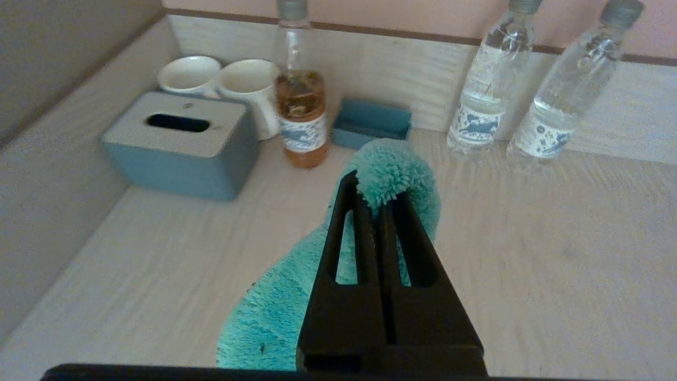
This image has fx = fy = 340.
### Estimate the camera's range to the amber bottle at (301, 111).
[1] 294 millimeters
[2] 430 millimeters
2

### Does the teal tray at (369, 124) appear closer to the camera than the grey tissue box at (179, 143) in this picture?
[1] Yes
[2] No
2

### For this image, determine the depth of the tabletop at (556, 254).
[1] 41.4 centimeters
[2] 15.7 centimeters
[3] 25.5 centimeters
1

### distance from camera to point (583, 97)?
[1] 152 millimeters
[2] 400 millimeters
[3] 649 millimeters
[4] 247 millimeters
2

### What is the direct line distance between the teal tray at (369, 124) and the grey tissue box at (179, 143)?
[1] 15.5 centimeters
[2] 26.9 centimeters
2

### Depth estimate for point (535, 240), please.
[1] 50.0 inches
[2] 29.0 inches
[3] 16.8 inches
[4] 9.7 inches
3

